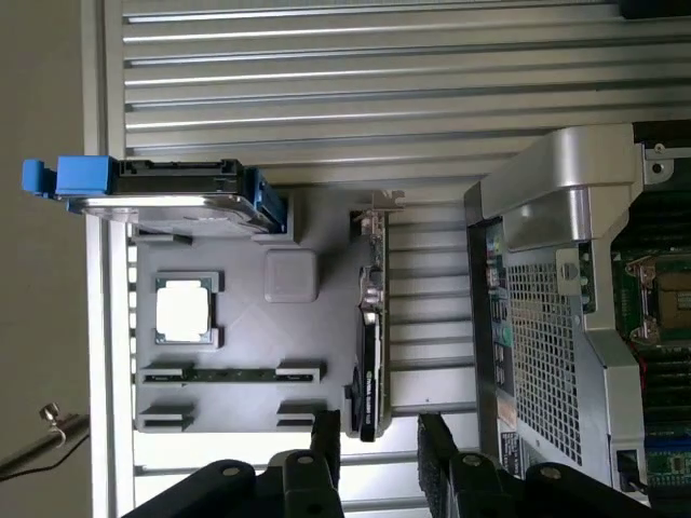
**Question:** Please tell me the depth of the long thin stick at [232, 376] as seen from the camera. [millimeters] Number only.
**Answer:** 347

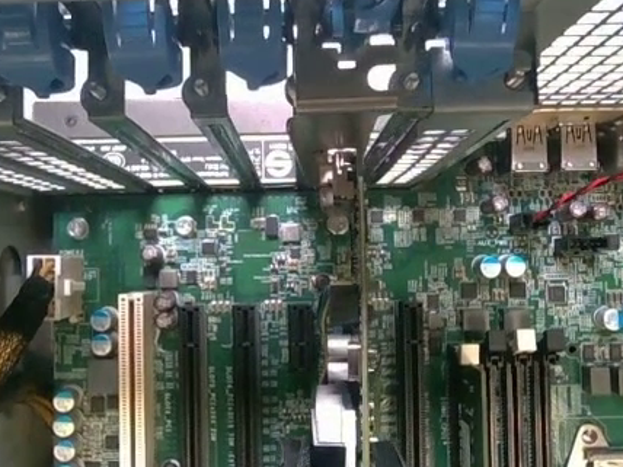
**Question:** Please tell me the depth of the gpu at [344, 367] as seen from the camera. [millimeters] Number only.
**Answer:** 163

